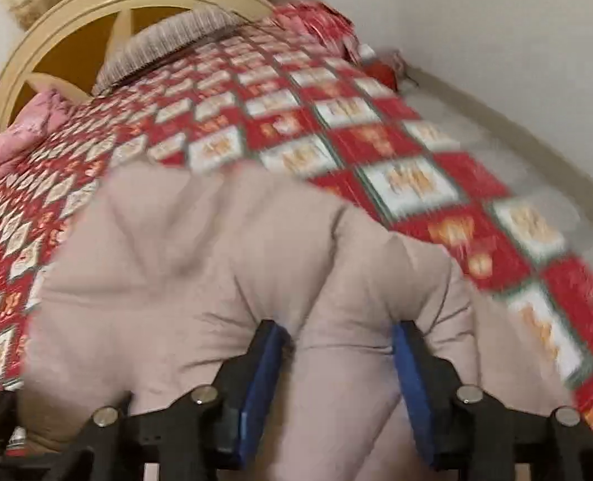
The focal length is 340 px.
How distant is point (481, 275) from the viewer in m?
0.220

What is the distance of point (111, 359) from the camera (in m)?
0.141

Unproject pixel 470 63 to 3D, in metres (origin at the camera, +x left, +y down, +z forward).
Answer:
(-0.718, -0.764, 1.163)

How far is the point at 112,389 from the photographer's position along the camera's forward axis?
13.3 centimetres

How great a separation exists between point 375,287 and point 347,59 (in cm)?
139.5

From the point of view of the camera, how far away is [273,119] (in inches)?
18.30

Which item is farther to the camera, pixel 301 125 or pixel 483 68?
pixel 483 68

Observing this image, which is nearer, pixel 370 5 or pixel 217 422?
pixel 217 422

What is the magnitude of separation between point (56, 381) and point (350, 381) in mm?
140

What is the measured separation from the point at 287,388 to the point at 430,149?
32.5cm

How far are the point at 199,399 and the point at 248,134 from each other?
0.421 m

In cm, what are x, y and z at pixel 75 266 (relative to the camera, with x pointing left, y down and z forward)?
(12.5, 1.4, 16.1)

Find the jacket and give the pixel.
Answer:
(255, 266)

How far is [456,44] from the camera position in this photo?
46.50 inches

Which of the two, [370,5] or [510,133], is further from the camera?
[370,5]

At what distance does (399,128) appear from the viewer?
391 mm

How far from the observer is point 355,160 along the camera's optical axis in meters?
0.349

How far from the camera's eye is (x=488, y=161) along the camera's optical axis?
44.33 inches
